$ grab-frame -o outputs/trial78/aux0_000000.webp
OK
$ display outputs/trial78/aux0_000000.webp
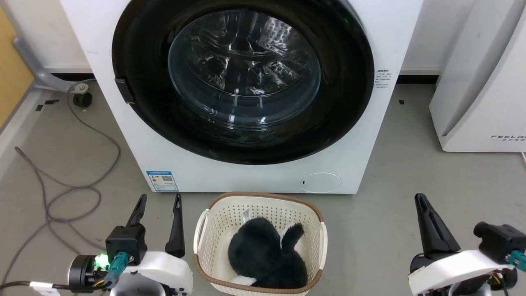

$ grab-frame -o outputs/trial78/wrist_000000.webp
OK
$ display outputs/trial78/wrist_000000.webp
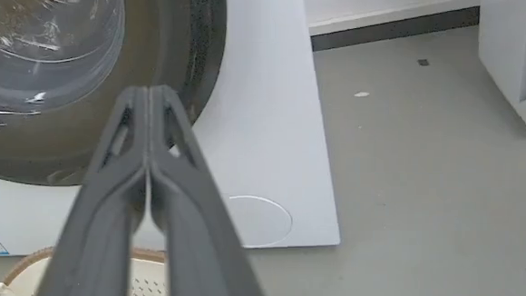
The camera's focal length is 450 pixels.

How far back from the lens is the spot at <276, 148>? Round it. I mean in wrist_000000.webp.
Roughly 54 centimeters.
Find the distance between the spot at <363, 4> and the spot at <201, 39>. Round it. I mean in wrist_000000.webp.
Roughly 66 centimeters.
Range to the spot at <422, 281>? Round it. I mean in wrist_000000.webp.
Roughly 66 centimeters.
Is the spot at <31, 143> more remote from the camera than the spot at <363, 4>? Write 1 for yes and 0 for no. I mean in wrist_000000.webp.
0
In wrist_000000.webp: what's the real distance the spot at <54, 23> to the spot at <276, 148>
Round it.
Roughly 29 centimeters.
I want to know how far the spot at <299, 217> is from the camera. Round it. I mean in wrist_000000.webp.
Roughly 63 centimeters.
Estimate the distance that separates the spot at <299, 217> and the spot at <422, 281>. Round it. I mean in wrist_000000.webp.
Roughly 17 centimeters.
